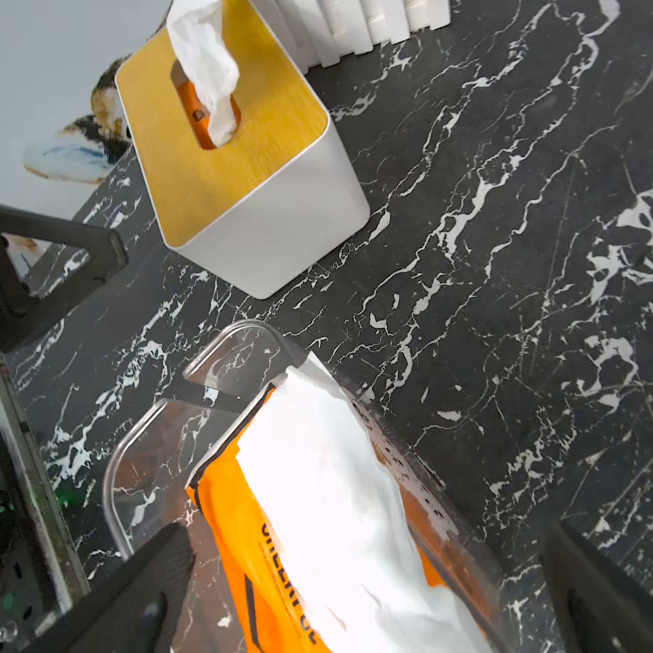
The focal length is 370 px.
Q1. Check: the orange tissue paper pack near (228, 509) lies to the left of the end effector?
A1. Yes

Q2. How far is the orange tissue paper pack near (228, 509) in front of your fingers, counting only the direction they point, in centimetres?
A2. 6.7 cm

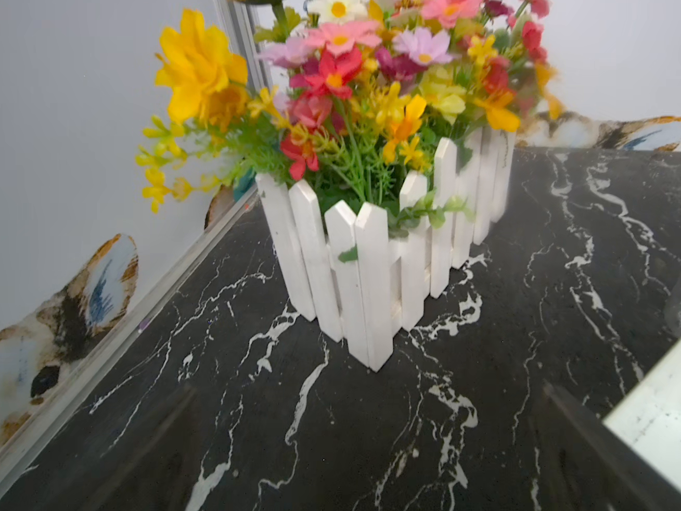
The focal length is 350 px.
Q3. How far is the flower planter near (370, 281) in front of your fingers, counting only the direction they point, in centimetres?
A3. 8.7 cm

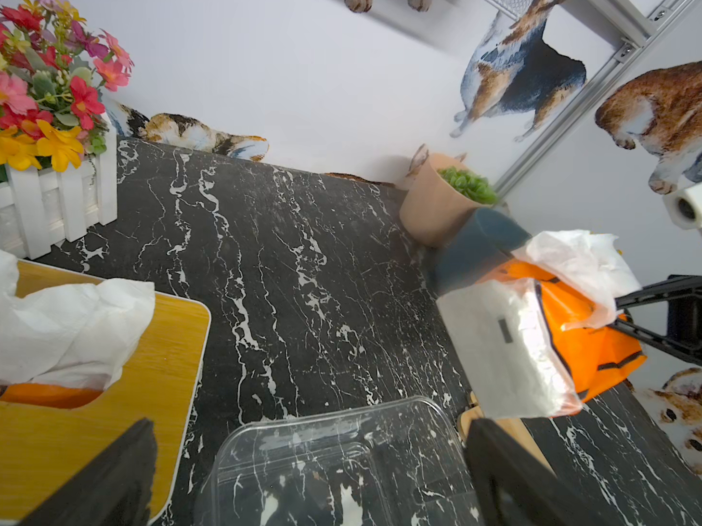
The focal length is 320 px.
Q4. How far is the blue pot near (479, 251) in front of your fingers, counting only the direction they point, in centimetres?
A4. 35.9 cm

